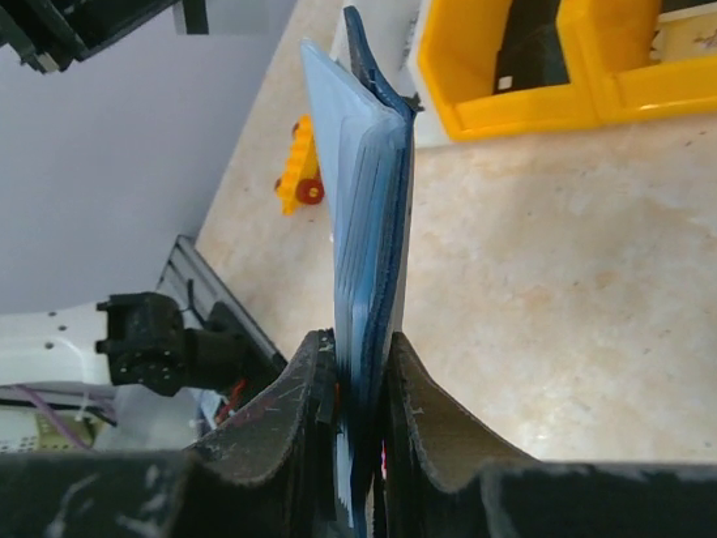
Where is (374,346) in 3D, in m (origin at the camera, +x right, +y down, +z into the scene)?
(0.003, 0.016, 0.113)

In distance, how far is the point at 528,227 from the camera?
15.27 inches

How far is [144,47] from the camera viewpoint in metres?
0.742

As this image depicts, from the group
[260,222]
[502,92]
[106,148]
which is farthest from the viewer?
[106,148]

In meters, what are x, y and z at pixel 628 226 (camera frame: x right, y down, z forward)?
(0.162, -0.025, 0.332)

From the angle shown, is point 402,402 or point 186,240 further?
point 186,240

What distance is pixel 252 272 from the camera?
2.194 feet

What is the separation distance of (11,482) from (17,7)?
0.323 metres

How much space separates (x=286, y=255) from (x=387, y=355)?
0.511m

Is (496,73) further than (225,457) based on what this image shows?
Yes

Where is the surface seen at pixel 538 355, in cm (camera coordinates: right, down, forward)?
(11.5, 5.6, 35.8)

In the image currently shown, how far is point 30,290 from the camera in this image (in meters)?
0.786

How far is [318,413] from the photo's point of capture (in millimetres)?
92

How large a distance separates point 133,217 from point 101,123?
138mm

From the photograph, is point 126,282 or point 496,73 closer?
point 496,73

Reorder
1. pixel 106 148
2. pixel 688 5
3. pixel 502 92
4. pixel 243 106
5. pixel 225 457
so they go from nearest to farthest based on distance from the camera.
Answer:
pixel 225 457 → pixel 688 5 → pixel 502 92 → pixel 106 148 → pixel 243 106

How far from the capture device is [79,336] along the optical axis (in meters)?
0.514

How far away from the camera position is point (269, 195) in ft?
2.243

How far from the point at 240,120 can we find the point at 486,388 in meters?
0.608

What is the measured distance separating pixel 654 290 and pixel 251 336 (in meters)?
0.425

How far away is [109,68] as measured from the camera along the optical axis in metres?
0.730

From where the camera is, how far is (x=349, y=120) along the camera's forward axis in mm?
146

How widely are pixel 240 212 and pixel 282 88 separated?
168 millimetres
